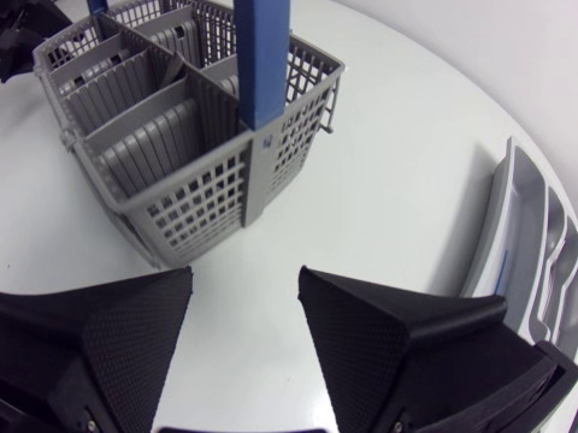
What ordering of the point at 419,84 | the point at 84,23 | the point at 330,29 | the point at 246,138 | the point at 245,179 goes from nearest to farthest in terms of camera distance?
the point at 246,138
the point at 245,179
the point at 84,23
the point at 419,84
the point at 330,29

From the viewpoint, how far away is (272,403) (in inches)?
6.53

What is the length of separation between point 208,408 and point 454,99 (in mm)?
519

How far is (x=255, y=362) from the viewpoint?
6.97 inches

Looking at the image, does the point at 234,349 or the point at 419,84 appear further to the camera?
the point at 419,84

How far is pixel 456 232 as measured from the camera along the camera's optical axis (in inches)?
10.05

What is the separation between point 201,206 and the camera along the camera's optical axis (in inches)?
5.59

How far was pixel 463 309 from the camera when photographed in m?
0.05

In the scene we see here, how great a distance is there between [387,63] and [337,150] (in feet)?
0.77

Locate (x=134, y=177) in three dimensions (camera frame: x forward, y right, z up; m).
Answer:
(0.173, -0.111, 0.028)

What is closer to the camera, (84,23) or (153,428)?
(153,428)

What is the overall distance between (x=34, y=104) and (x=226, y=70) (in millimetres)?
322

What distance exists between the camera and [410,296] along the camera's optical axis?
0.07 m

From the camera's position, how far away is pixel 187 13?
20.0cm

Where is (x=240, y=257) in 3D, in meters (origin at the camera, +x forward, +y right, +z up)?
(0.207, -0.037, -0.032)

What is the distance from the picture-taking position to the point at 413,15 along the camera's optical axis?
41.4cm

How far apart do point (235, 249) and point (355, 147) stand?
16.3 cm
